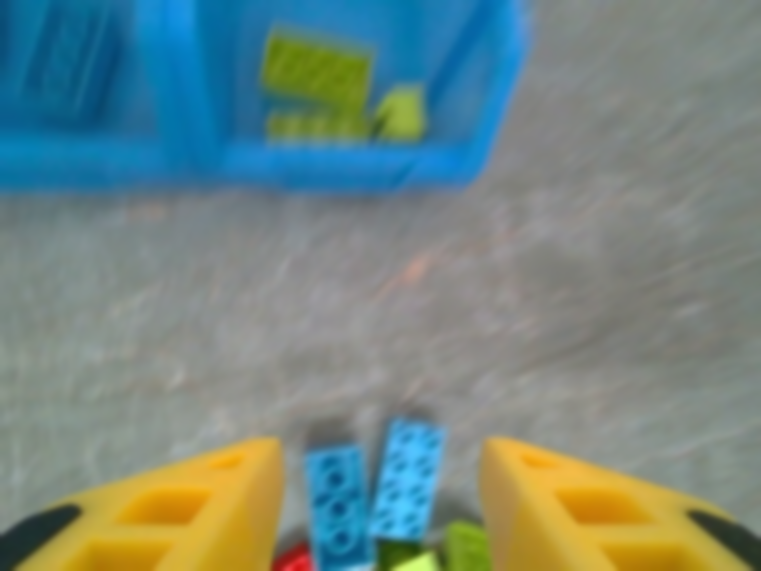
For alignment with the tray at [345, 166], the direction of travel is left.
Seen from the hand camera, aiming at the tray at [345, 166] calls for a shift up.
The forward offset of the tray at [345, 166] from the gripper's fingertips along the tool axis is 18 centimetres.
